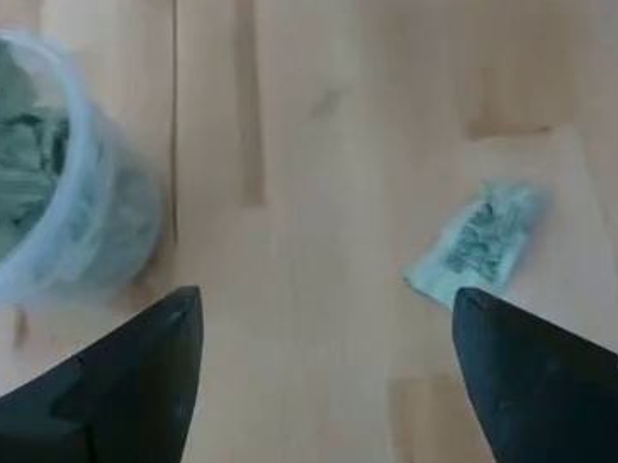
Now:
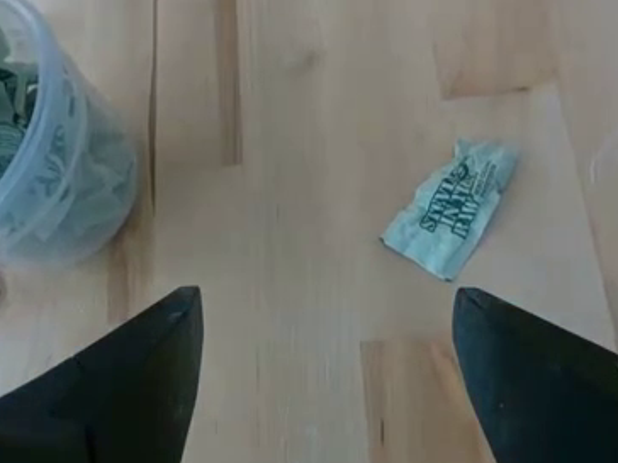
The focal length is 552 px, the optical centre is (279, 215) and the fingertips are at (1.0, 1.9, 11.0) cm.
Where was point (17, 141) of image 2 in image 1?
[48, 189]
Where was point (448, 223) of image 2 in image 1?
[474, 264]
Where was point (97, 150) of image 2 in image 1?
[122, 191]
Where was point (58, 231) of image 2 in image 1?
[84, 274]
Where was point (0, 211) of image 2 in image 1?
[33, 259]
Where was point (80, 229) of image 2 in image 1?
[104, 270]
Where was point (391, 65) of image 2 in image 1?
[413, 105]
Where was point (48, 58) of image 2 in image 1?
[77, 107]
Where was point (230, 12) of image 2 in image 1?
[250, 52]
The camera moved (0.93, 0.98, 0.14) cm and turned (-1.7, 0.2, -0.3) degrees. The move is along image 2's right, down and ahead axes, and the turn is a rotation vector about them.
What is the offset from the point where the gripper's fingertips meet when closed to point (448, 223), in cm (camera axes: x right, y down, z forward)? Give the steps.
In image 1: (474, 264)
Lens distortion: small
Without the rotation = (474, 264) rotated by (1.7, -0.2, 0.3) degrees = (471, 248)
Parallax in y = 248 - 223 = 25 px
Pixels from centre = 248 - 215 = 33 px
Depth = (focal length * move down - pixels from centre * move ahead) / parallax = (552 * 0.98 - 33 * 0.14) / 25 = (540.96 - 4.62) / 25 = 536.34 / 25 = 21.5 cm
Right of the camera = (x - centre x) * depth / focal length = (448 - 279) * 21.5 / 552 = 6.6 cm
Down from the camera = (y - centre y) * depth / focal length = (223 - 215) * 21.5 / 552 = 0.3 cm
Offset = (right, down, depth) - fingertips = (6.6, 0.3, 21.5) - (1.0, 1.9, 11.0) = (5.6, -1.6, 10.5) cm
Between the fingers? no
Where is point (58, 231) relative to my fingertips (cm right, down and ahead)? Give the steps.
In image 1: (84, 274)
Lens distortion: small
Without the rotation = (84, 274) rotated by (1.7, -0.2, 0.3) degrees = (82, 257)
Parallax in y = 257 - 231 = 26 px
Pixels from centre = 257 - 215 = 42 px
Depth = (focal length * move down - pixels from centre * move ahead) / parallax = (552 * 0.98 - 42 * 0.14) / 26 = (540.96 - 5.88) / 26 = 535.08 / 26 = 20.6 cm
Right of the camera = (x - centre x) * depth / focal length = (58 - 279) * 20.6 / 552 = -8.2 cm
Down from the camera = (y - centre y) * depth / focal length = (231 - 215) * 20.6 / 552 = 0.6 cm
Offset = (right, down, depth) - fingertips = (-8.2, 0.6, 20.6) - (1.0, 1.9, 11.0) = (-9.2, -1.3, 9.6) cm
Between the fingers? no
